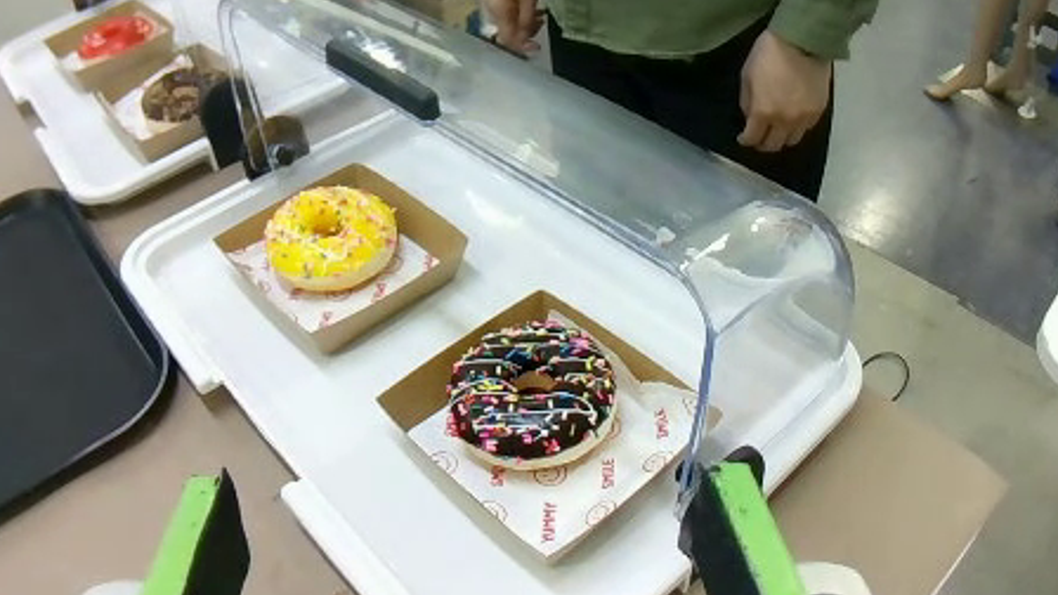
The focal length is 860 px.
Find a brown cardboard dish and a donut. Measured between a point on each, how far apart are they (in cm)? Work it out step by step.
Brown cardboard dish: pixel (419, 225), depth ≈ 60.3 cm
Donut: pixel (530, 390), depth ≈ 45.6 cm
Difference across the image ≈ 11.7 cm
Depth difference = 60.3 - 45.6 = 14.7 cm
Distance = √(difference across the image² + depth difference²) = √(11.7² + 14.7²) = 18.8 cm
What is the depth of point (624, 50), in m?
0.86
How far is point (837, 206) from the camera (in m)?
1.81
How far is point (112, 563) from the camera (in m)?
0.42
